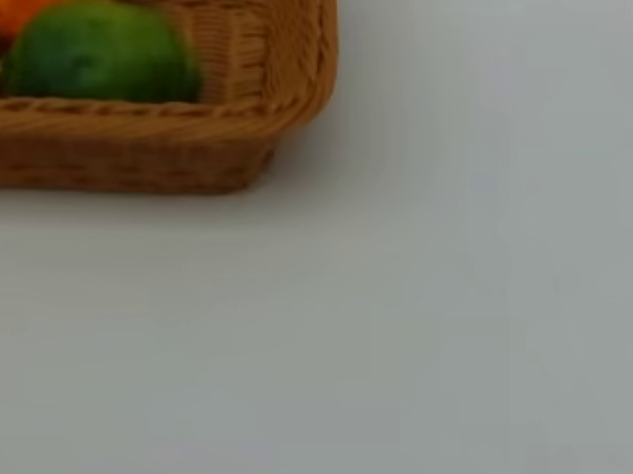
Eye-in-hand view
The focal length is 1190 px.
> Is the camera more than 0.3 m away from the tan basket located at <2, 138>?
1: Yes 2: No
1: Yes
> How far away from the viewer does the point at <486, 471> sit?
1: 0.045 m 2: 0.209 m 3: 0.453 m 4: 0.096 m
3: 0.453 m
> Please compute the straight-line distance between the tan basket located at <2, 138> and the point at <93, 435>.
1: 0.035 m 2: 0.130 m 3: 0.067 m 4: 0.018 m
2: 0.130 m
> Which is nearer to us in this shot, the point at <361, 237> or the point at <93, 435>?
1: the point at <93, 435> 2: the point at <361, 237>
1: the point at <93, 435>
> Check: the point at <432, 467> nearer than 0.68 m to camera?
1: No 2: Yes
2: Yes
